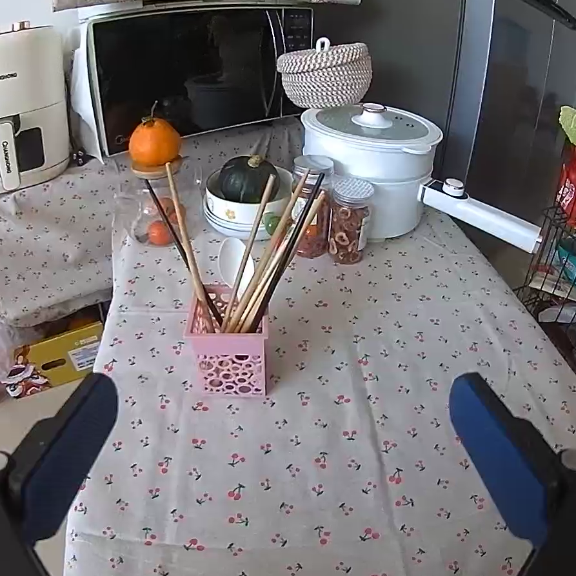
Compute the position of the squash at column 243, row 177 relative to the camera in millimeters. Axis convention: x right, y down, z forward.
(-60, -137, 613)
